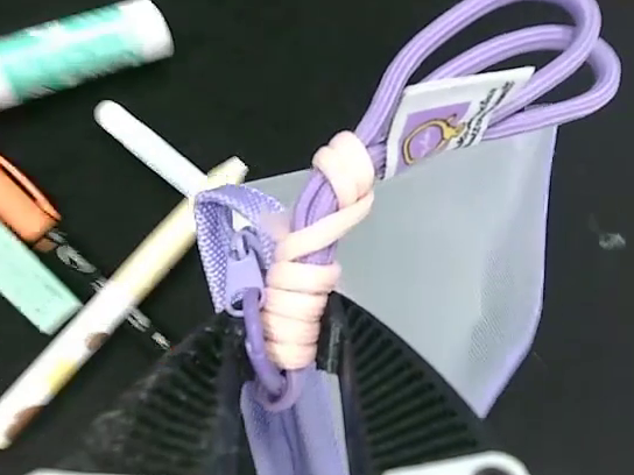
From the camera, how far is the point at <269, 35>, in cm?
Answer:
24.5 cm.
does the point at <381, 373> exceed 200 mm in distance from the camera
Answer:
No.
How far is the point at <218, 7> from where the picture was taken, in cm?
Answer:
23.6 cm.
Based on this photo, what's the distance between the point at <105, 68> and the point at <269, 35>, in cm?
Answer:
7.7 cm.
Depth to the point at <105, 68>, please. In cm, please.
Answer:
20.5 cm.
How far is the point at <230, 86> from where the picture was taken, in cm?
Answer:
23.8 cm.
